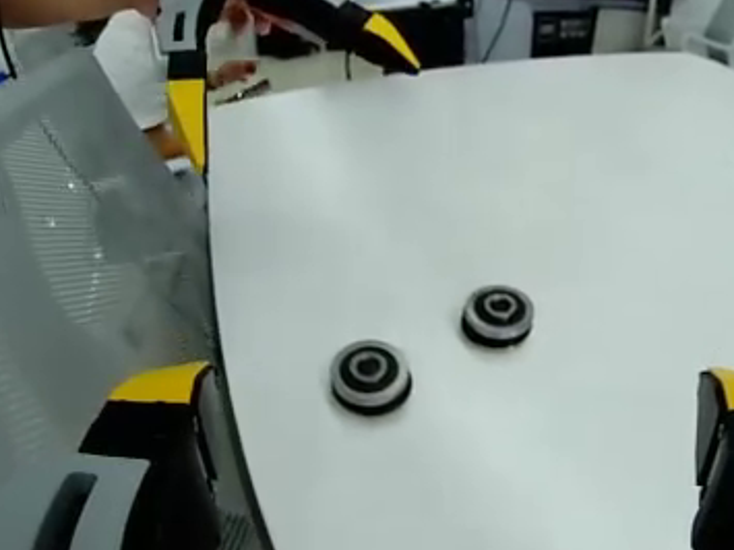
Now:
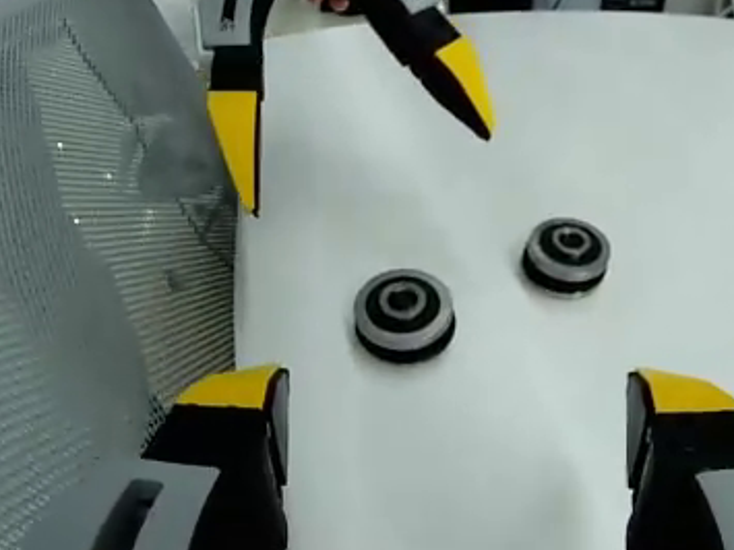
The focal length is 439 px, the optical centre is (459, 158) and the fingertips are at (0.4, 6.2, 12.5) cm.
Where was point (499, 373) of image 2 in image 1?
[450, 419]
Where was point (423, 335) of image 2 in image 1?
[387, 393]
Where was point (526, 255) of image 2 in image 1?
[463, 319]
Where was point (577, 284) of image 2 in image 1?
[508, 340]
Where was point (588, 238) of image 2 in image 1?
[514, 302]
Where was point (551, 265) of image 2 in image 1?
[484, 327]
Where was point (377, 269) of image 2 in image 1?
[346, 341]
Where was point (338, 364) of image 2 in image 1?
[317, 417]
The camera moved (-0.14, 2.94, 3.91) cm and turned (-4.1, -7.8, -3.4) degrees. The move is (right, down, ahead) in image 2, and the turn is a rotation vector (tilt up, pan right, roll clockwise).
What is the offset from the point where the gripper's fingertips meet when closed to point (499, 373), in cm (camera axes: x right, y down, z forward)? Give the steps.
Same point in image 1: (450, 419)
Lens distortion: too large to triangulate
Depth by eye ≈ 16.6 cm
Right of the camera ≈ 1.7 cm
Down from the camera ≈ 8.9 cm
From the fingertips = (right, down, depth) − fingertips = (1.7, 8.9, 16.6) − (0.4, 6.2, 12.5) = (1.3, 2.7, 4.1) cm
Is that point where the fingertips would close? no
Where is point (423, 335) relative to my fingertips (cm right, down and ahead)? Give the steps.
Same point in image 1: (387, 393)
Lens distortion: too large to triangulate
Depth by eye ≈ 16.3 cm
Right of the camera ≈ -1.4 cm
Down from the camera ≈ 7.0 cm
From the fingertips = (right, down, depth) − fingertips = (-1.4, 7.0, 16.3) − (0.4, 6.2, 12.5) = (-1.8, 0.8, 3.8) cm
Is that point where the fingertips would close? no
